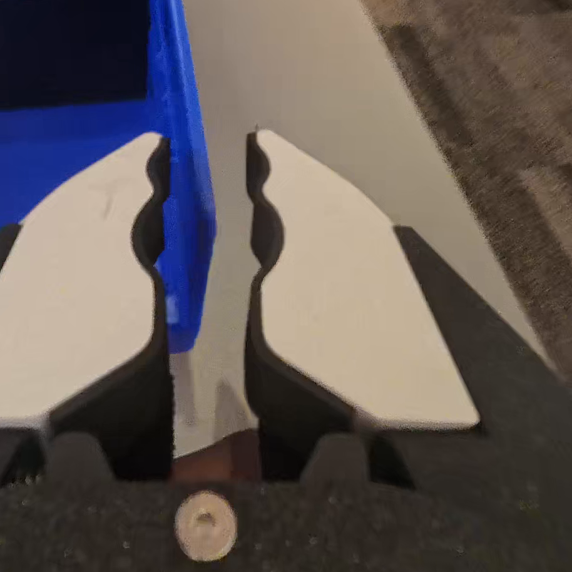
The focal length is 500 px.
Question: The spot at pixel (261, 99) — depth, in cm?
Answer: Its depth is about 28.6 cm.

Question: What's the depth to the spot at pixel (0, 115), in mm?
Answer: Close to 247 mm.

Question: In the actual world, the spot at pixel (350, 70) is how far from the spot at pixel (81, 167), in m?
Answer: 0.177 m

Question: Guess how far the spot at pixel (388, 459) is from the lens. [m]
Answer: 0.070 m, roughly.

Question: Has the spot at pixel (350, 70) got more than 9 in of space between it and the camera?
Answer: Yes.

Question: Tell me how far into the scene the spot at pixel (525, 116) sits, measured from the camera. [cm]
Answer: Its depth is about 125.6 cm.

